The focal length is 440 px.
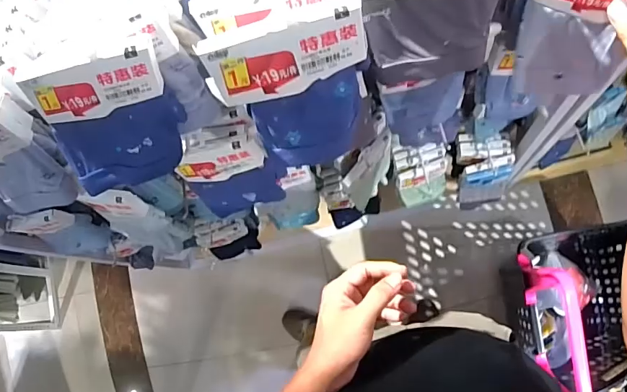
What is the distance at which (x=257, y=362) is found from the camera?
5.054 ft

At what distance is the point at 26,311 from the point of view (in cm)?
187.0

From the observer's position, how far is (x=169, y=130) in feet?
1.29

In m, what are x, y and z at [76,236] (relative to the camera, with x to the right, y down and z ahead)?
(-0.462, 0.074, 0.762)

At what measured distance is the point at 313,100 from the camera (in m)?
0.36

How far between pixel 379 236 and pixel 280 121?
4.144 feet

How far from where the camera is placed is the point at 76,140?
1.226ft

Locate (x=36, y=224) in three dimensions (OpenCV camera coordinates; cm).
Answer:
(-45.8, 4.3, 61.7)

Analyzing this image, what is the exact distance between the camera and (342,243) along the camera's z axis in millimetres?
1621

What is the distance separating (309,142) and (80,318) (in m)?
2.01

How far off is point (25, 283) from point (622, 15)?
2.63 metres

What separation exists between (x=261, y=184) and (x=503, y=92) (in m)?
0.38

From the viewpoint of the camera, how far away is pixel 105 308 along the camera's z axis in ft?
6.24

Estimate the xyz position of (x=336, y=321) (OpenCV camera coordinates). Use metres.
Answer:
(0.019, 0.118, 0.406)

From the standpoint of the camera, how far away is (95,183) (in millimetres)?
418

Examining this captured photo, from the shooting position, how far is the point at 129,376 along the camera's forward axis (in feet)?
5.89
